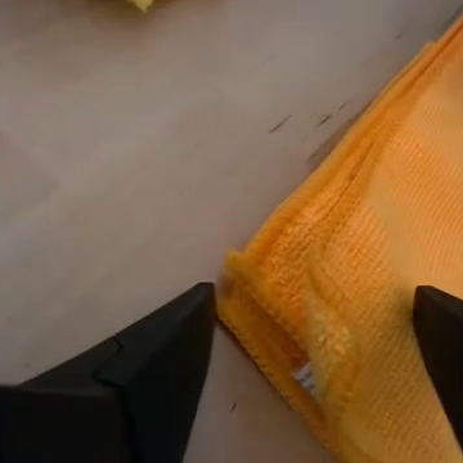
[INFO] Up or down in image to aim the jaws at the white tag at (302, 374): down
